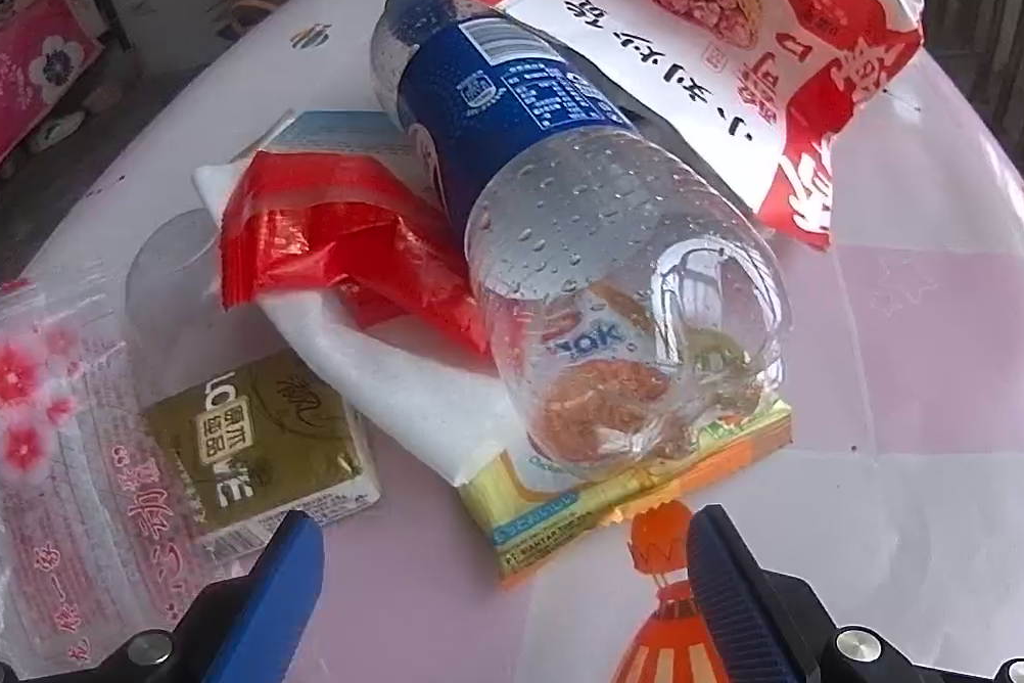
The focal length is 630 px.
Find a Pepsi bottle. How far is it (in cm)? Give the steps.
Position in the image: (556, 175)
Edge pixels: (469, 274), (708, 183)
Apparent span = sqrt((708 - 469)^2 + (274 - 183)^2) = 256 px
Real span: about 6.0 cm
Distance = focal length * real span / apparent span = 630 * 6.0 / 256 = 14.8 cm
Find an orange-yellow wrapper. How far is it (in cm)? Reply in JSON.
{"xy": [597, 502], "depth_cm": 16.0}
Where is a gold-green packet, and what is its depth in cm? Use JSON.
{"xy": [265, 441], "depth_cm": 16.6}
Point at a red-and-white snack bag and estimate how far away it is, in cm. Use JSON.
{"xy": [740, 32], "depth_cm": 25.6}
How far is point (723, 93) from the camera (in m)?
0.211
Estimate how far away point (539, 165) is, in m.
0.141
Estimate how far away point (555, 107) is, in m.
0.151
